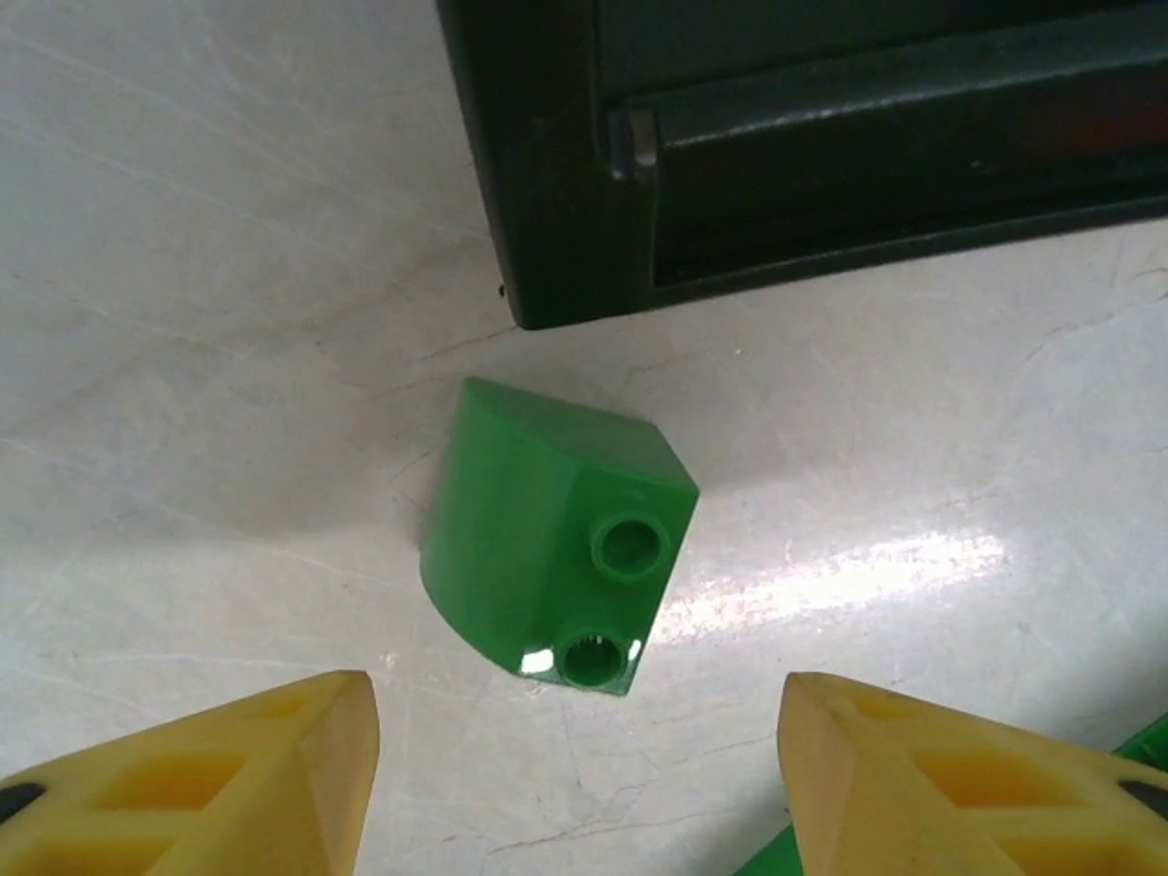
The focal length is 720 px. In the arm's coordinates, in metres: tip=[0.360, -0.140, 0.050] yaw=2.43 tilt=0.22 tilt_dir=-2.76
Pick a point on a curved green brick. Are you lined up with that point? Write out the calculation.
Curved green brick: at (557, 557)
Spot straight below the gripper: (558, 598)
Gap right in the picture ≈ -0.002 m
Gap up in the picture ≈ 0.022 m
Picture right, in the arm's axes = (cos(yaw), sin(yaw)) = (cos(2.43), sin(2.43)) = (-0.757, 0.653)
Picture up, in the arm's axes = (-sin(yaw), cos(yaw)) = (-0.653, -0.757)
Move = gap right × picture right + gap up × picture up = -0.002 × (-0.757, 0.653) + 0.022 × (-0.653, -0.757) = (-0.013, -0.018) m
Goal = tip + move = (0.360, -0.140) + (-0.013, -0.018) = (0.347, -0.158) m
Length of the move = √((-0.013)² + (-0.018)²) = 0.022 m
Lined up (within 0.02 m)? 0.022 ≥ 0.02, so no
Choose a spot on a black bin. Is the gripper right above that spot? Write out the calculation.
Black bin: at (822, 146)
Spot straight below the gripper: (558, 598)
Gap right in the picture ≈ 0.021 m
Gap up in the picture ≈ 0.067 m
Picture right, in the arm's axes = (cos(yaw), sin(yaw)) = (cos(2.43), sin(2.43)) = (-0.757, 0.653)
Picture up, in the arm's axes = (-sin(yaw), cos(yaw)) = (-0.653, -0.757)
Move = gap right × picture right + gap up × picture up = 0.021 × (-0.757, 0.653) + 0.067 × (-0.653, -0.757) = (-0.060, -0.037) m
Goal = tip + move = (0.360, -0.140) + (-0.060, -0.037) = (0.300, -0.177) m
Length of the move = √((-0.060)² + (-0.037)²) = 0.070 m
Lined up (within 0.02 m)? 0.070 ≥ 0.02, so no
